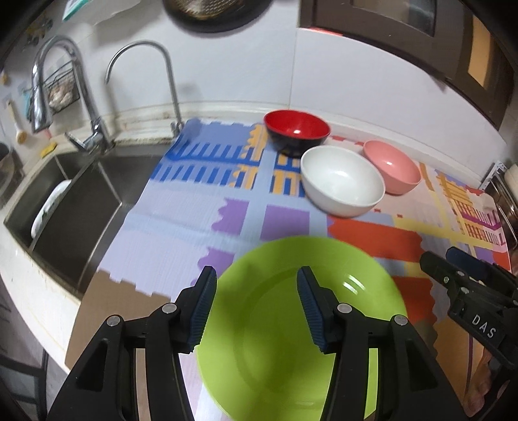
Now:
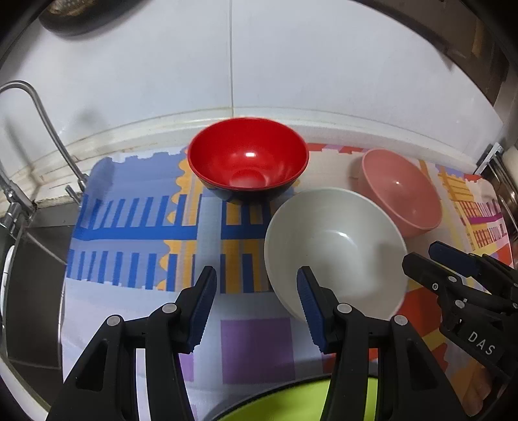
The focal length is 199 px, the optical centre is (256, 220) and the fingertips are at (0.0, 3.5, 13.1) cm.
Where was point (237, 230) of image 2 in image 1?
[284, 167]
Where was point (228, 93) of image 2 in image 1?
[287, 96]
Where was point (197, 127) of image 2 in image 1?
[265, 112]
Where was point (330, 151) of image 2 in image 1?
[348, 142]
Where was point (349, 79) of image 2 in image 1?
[364, 97]
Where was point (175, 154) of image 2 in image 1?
[248, 126]
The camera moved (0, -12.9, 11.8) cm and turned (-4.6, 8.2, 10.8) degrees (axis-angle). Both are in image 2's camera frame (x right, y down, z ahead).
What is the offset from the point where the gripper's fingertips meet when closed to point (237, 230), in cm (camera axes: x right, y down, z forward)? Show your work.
Same point in image 1: (284, 167)
Lens distortion: small
Corrected for the turn = (284, 167) rotated by (4.6, -8.2, -10.8) degrees = (244, 148)
Shift in y = 148 - 230 = -82 px
Pixels from centre = 148 - 220 = -72 px
Depth = (focal length * move down - pixels from centre * move ahead) / shift = (199 * (-12.9) - (-72) * 11.8) / (-82) = (-2567.1 - (-849.6)) / (-82) = -1717.5 / (-82) = 20.9 cm
Right of the camera = (x - centre x) * depth / focal length = (237 - 256) * 20.9 / 199 = -2.0 cm
Down from the camera = (y - centre y) * depth / focal length = (230 - 220) * 20.9 / 199 = 1.1 cm
From the fingertips = (right, down, depth) - fingertips = (-2.0, 1.1, 20.9) - (0.0, 3.5, 13.1) = (-2.0, -2.4, 7.8) cm
Between the fingers? no
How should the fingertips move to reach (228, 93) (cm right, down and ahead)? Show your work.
Same point in image 1: (287, 96)
Lens distortion: too large to triangulate
Depth by eye ≈ 21.9 cm
Right of the camera ≈ -3.7 cm
Down from the camera ≈ -16.4 cm
From the fingertips = (right, down, depth) - fingertips = (-3.7, -16.4, 21.9) - (0.0, 3.5, 13.1) = (-3.7, -19.9, 8.8) cm
Between the fingers? no
